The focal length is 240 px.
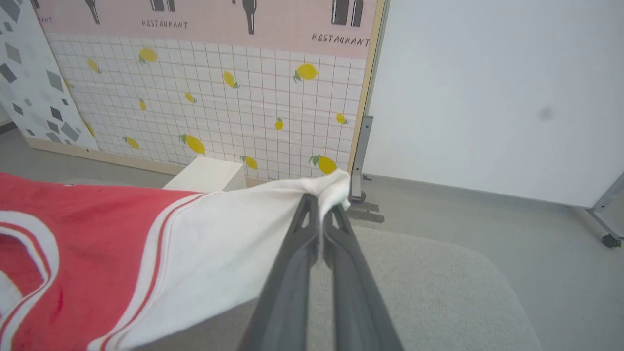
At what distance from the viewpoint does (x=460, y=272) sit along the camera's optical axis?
16.56 inches

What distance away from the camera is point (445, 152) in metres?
0.956

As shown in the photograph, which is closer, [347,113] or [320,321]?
[320,321]

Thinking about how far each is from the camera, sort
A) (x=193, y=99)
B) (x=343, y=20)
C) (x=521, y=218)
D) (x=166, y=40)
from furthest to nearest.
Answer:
(x=521, y=218) > (x=193, y=99) > (x=166, y=40) > (x=343, y=20)

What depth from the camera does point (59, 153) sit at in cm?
119.4

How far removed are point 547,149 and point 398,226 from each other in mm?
633

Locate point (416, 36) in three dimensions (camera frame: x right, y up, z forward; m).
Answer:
(0.340, 0.445, 0.754)

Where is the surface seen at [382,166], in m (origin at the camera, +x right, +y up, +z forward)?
(0.320, 0.037, 1.050)

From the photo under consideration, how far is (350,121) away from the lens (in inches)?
30.71

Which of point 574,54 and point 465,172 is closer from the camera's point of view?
point 574,54

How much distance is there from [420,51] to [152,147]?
3.662ft

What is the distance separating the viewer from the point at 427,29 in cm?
73.7

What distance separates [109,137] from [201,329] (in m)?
1.124

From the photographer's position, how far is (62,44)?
2.705 feet

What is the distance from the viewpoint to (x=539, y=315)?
0.660 meters

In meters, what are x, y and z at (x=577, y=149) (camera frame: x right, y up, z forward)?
(0.996, 0.097, 0.837)

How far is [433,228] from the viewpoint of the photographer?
0.911 meters

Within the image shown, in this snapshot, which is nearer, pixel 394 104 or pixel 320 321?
pixel 320 321

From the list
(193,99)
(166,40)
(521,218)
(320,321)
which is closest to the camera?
(320,321)

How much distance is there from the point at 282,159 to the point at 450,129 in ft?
2.137

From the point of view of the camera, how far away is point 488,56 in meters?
0.742

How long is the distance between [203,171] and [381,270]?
2.519 ft

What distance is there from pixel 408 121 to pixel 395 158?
6.76 inches
